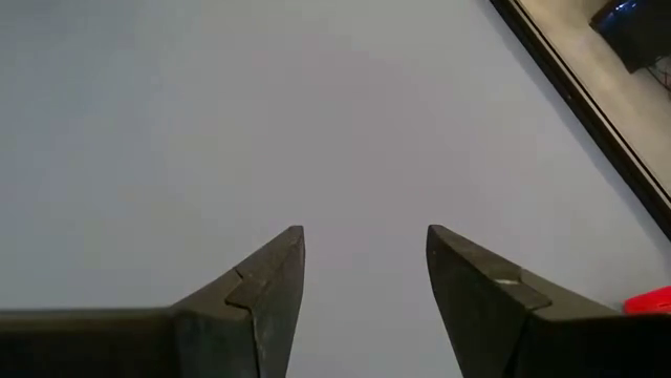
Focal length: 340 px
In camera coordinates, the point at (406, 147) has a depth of 11.7 in.
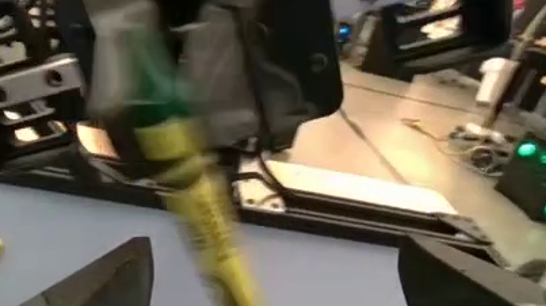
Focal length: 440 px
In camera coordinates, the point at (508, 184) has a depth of 130.9 in.
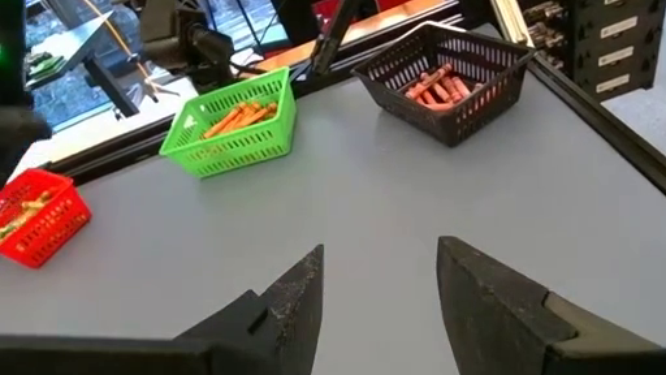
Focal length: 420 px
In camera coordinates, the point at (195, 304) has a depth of 14.6 in.
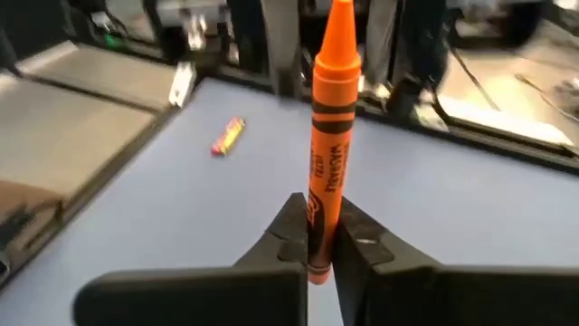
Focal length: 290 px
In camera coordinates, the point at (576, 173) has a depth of 20.1 in.
